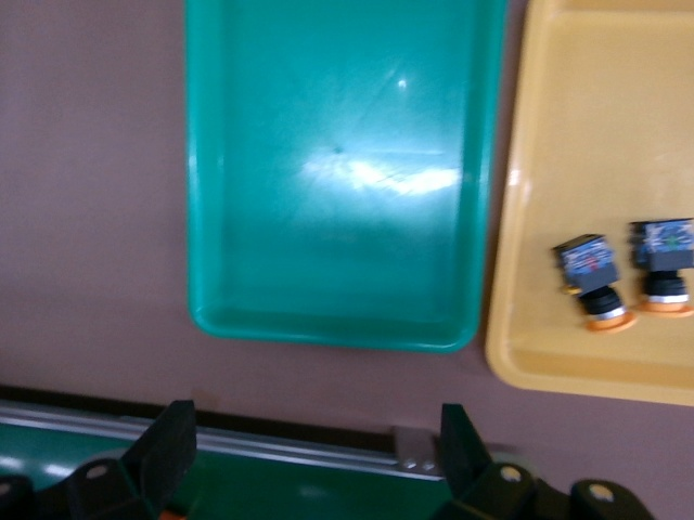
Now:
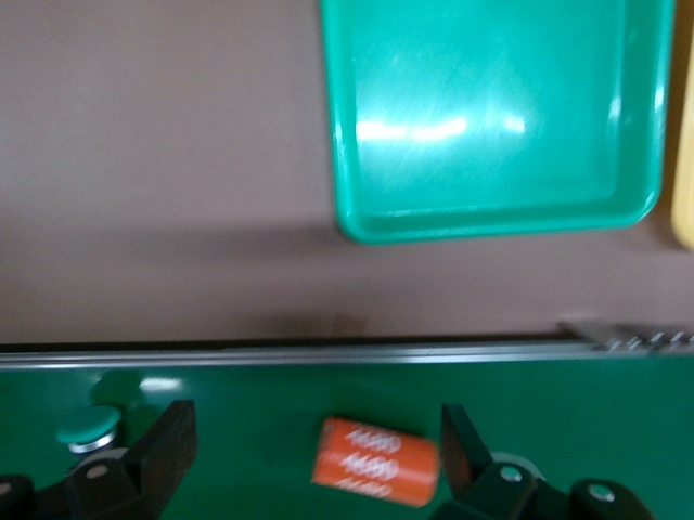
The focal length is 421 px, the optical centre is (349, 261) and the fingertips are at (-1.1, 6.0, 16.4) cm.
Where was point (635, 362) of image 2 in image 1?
[424, 485]
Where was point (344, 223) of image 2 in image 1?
[194, 314]
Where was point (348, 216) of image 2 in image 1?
[198, 310]
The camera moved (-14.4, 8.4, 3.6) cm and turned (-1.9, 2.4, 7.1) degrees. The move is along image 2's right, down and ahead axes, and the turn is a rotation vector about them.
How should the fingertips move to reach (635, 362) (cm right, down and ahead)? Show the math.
Same point in image 1: (424, 485)
Lens distortion: small
Without the rotation = (424, 485) rotated by (1.9, -2.4, -7.1) degrees = (430, 456)
Parallax in x = 430 − 635 = -205 px
Pixels from centre = 430 − 349 = 81 px
Depth = (focal length × move right − pixels from centre × move ahead) ÷ parallax = (421 × (-14.4) − 81 × 3.6) ÷ (-205) = (-6062.4 − 291.6) ÷ (-205) = -6354 ÷ (-205) = 31.0 cm
Right of the camera ≈ 21.4 cm
Down from the camera ≈ 7.5 cm
Offset = (right, down, depth) − fingertips = (21.4, 7.5, 31.0) − (-1.1, 6.0, 16.4) = (22.5, 1.5, 14.6) cm
Between the fingers? no
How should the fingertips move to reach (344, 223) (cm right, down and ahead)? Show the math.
Same point in image 1: (194, 314)
Lens distortion: small
Without the rotation = (194, 314) rotated by (1.9, -2.4, -7.1) degrees = (181, 321)
Parallax in x = 181 − 344 = -163 px
Pixels from centre = 181 − 349 = -168 px
Depth = (focal length × move right − pixels from centre × move ahead) ÷ parallax = (421 × (-14.4) − (-168) × 3.6) ÷ (-163) = (-6062.4 − (-604.8)) ÷ (-163) = -5457.6 ÷ (-163) = 33.5 cm
Right of the camera = (x − centre x) × depth ÷ focal length = (344 − 349) × 33.5 ÷ 421 = -0.4 cm
Down from the camera = (y − centre y) × depth ÷ focal length = (223 − 261) × 33.5 ÷ 421 = -3.0 cm
Offset = (right, down, depth) − fingertips = (-0.4, -3.0, 33.5) − (-1.1, 6.0, 16.4) = (0.7, -9.0, 17.1) cm
Between the fingers? no
